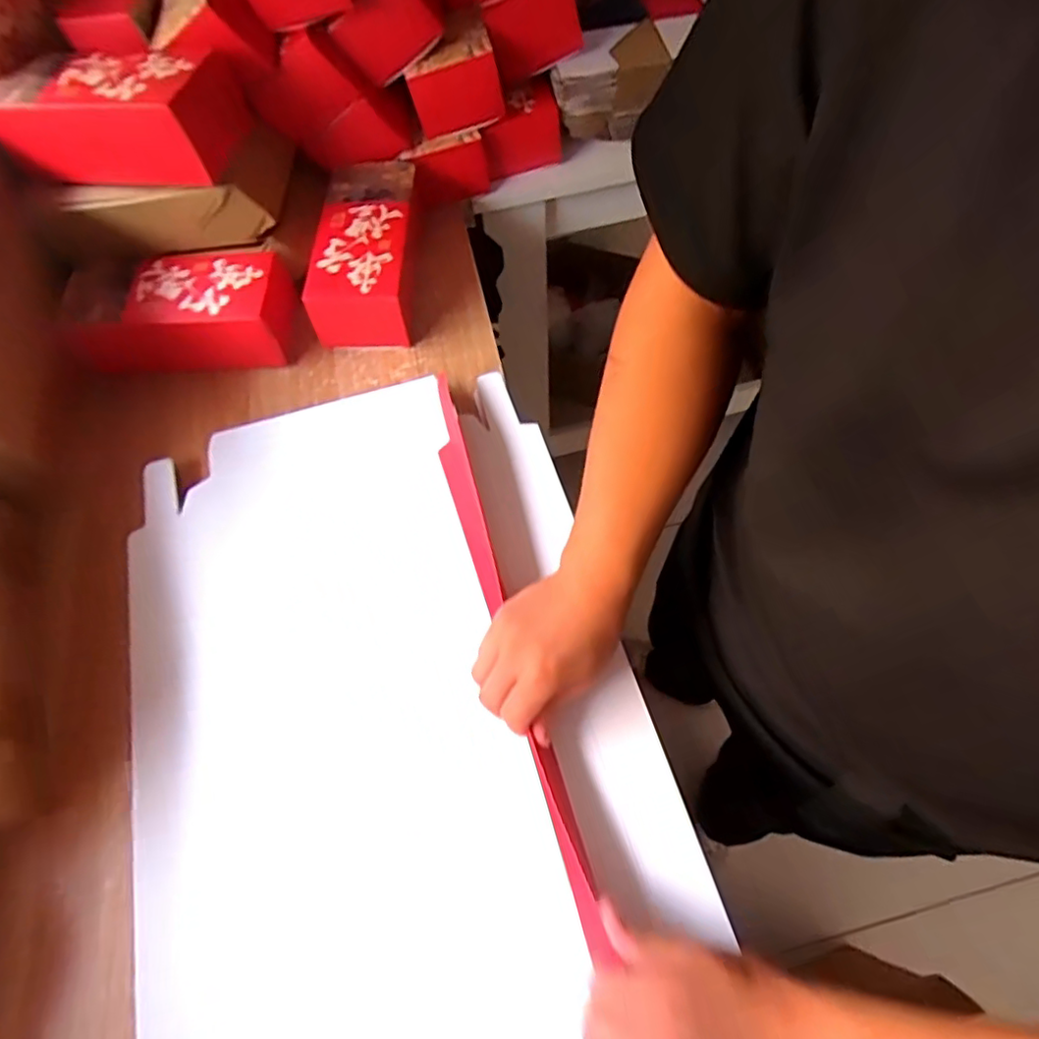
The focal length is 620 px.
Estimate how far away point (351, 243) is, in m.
0.594
